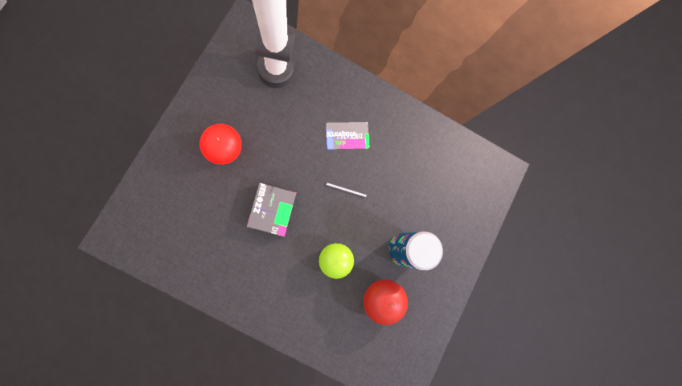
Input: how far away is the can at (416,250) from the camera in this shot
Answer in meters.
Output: From the viewpoint of this photo, the can at (416,250) is 0.72 meters away.
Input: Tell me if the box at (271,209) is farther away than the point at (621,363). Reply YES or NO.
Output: NO
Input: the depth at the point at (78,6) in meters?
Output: The range from the camera to the point at (78,6) is 1.47 meters.
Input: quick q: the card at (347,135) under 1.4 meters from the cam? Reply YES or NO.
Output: YES
